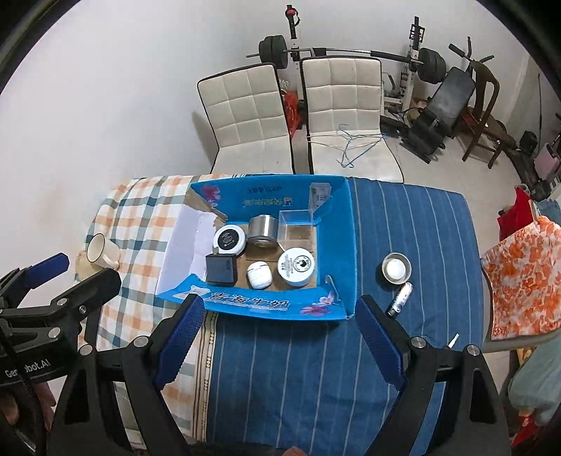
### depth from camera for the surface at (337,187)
41.4 cm.

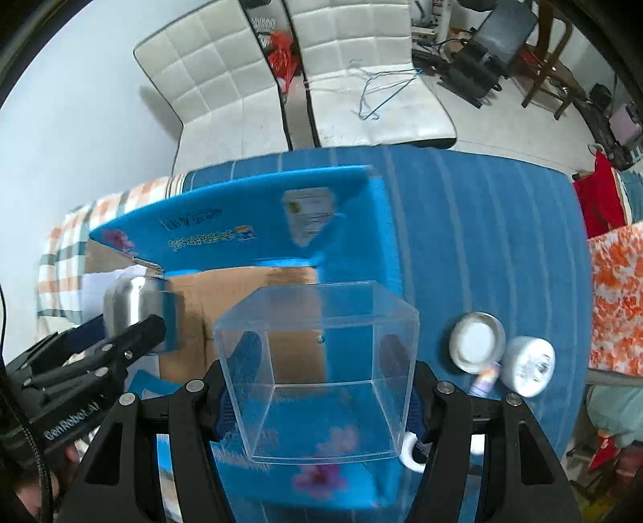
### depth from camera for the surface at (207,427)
6.0 cm.

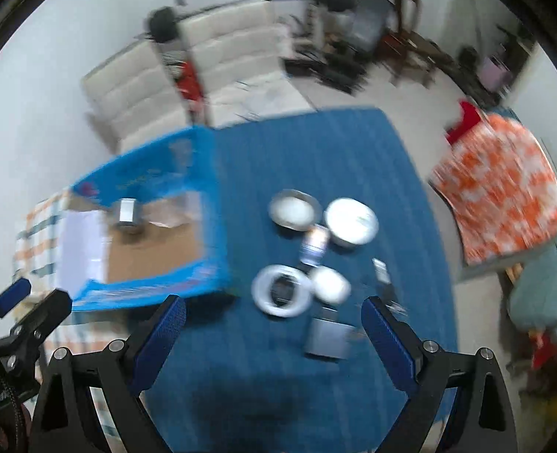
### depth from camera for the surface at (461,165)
56.8 cm.

